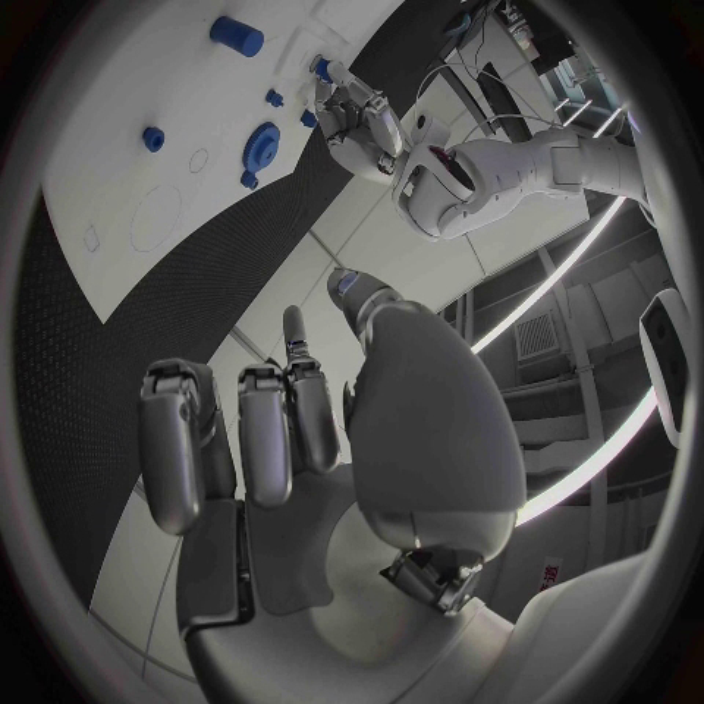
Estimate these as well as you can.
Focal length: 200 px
The distance from the camera to pixel x=316, y=333 is 1.4 m.
distance from pixel x=316, y=333 to pixel x=198, y=214 is roughly 1.2 m
Seen from the camera, pixel x=226, y=360 lies further off than pixel x=188, y=314 by about 0.9 m.
From where the picture was taken, pixel x=314, y=236 is about 1.3 m away.
